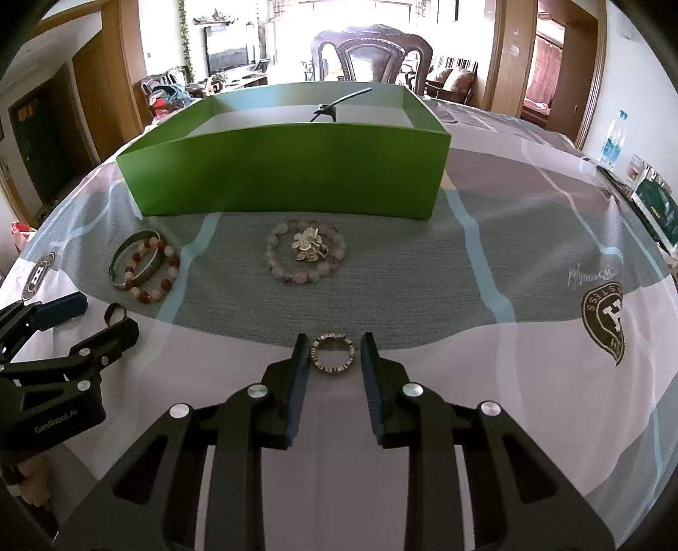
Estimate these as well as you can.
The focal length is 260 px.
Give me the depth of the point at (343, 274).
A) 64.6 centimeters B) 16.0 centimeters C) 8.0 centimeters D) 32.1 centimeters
B
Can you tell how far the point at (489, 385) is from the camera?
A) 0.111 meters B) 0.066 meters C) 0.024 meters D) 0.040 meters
A
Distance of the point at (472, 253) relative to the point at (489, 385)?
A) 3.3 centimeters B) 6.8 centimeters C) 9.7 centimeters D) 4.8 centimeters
C
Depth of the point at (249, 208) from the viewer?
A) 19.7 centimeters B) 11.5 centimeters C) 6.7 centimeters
A
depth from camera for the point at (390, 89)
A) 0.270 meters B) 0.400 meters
A
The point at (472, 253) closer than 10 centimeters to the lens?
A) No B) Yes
A
